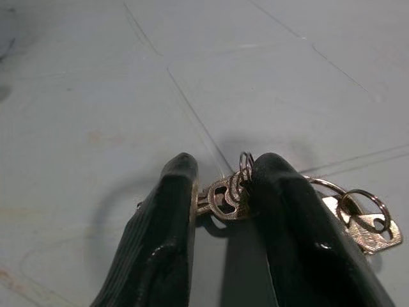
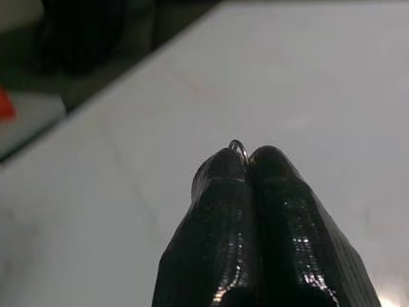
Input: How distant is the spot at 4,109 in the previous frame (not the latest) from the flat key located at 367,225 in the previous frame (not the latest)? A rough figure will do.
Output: around 172 mm
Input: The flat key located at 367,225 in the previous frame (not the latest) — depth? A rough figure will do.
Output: around 98 mm
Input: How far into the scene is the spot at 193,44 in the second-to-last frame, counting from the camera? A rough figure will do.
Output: around 177 mm
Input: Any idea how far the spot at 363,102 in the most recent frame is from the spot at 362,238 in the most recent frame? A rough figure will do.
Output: around 165 mm
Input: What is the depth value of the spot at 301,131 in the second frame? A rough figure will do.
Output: around 307 mm
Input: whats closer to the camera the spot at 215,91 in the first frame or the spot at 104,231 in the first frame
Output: the spot at 104,231 in the first frame
